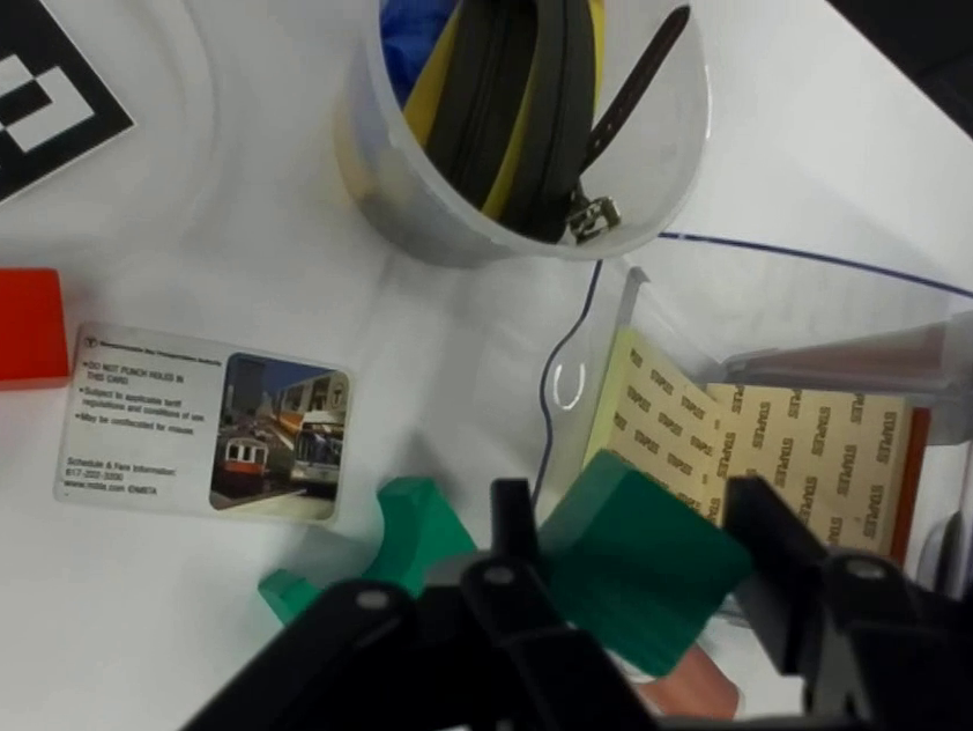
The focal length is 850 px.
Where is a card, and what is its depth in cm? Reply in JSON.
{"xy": [208, 423], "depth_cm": 26.7}
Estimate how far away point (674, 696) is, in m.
0.321
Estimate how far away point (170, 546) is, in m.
0.260
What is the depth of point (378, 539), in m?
0.293
